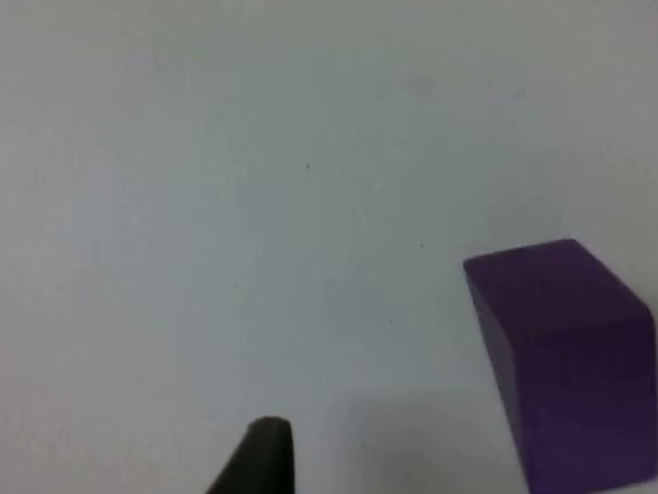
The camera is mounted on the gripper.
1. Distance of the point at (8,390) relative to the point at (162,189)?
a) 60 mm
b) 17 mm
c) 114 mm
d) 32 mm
a
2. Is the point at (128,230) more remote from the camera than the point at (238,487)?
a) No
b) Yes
b
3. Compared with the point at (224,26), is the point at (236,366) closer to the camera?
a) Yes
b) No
a
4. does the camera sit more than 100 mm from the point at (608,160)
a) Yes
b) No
a
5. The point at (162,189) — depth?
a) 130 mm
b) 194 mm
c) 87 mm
b
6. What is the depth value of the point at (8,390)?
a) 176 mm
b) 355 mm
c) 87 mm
a
